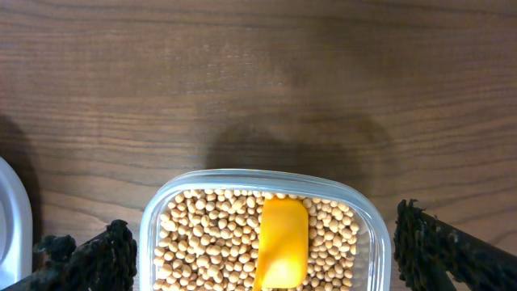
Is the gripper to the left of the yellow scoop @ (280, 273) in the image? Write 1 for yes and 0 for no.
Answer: 1
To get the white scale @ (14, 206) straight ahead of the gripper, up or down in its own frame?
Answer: down
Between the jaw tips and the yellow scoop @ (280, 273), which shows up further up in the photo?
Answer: the jaw tips
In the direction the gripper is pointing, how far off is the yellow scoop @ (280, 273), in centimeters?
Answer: 4.2 centimeters
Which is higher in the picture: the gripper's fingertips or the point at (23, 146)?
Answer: the point at (23, 146)
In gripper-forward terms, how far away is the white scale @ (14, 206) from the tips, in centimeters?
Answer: 12.0 centimeters
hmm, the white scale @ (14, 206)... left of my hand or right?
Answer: left
